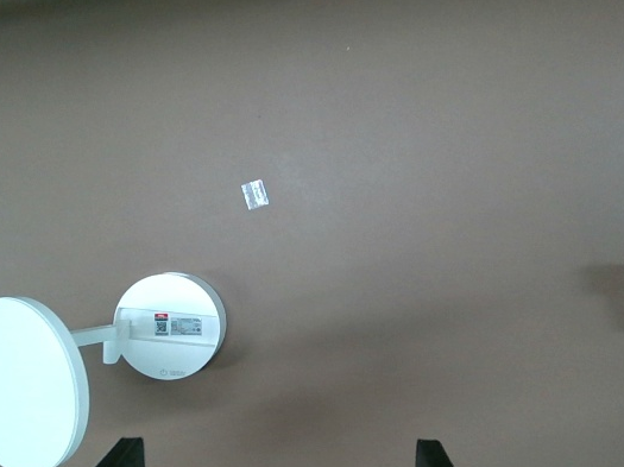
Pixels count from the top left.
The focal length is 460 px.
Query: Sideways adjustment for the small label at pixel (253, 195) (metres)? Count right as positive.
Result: -0.055
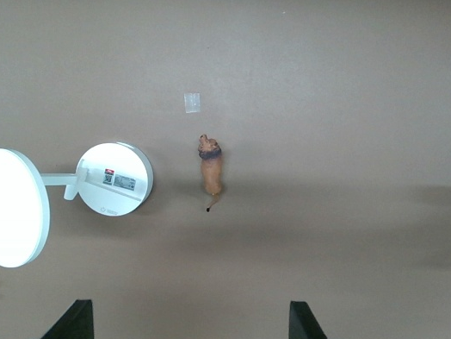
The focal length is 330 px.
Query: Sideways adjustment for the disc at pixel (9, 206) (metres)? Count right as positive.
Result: -0.193
